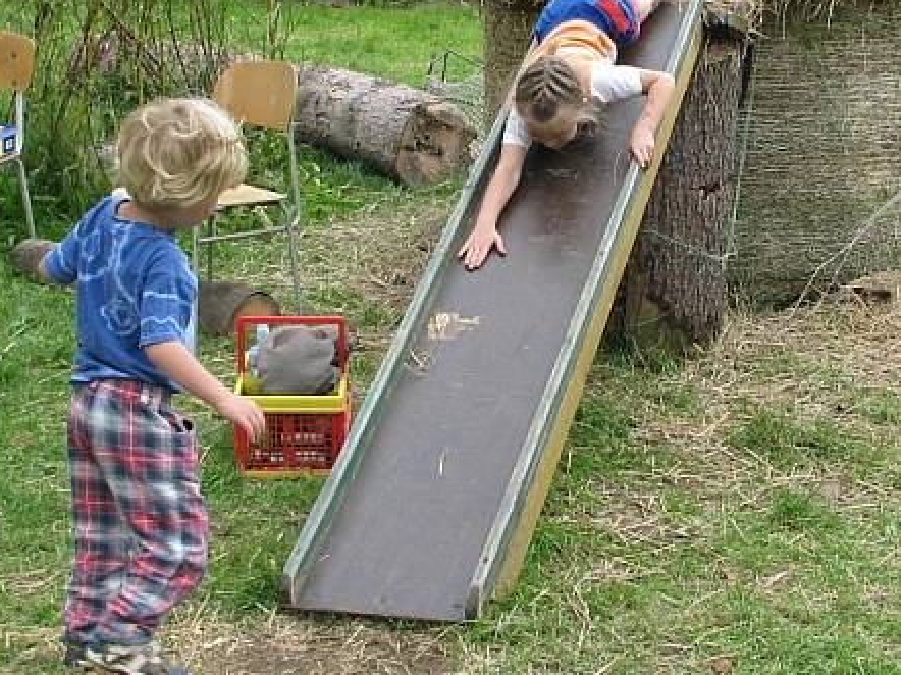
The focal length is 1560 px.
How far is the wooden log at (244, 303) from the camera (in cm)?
619.1
